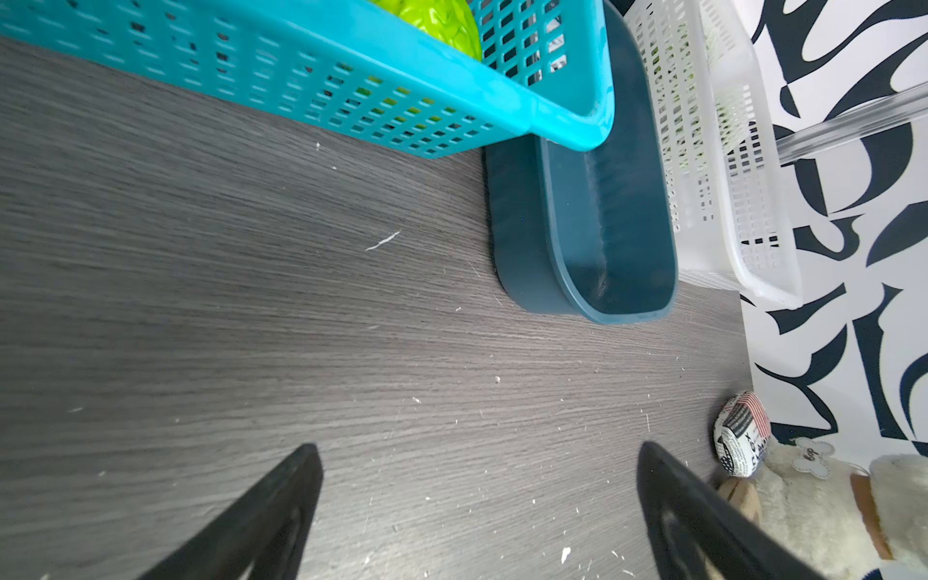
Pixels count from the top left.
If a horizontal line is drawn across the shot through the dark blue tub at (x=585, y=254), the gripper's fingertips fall below it.
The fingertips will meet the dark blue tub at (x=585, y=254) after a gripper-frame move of 4 inches to the right, 1 inch down and 8 inches forward.
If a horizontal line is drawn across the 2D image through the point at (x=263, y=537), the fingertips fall above it.
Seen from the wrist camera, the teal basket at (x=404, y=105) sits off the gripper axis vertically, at 3 inches up.
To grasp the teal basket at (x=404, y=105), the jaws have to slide left.
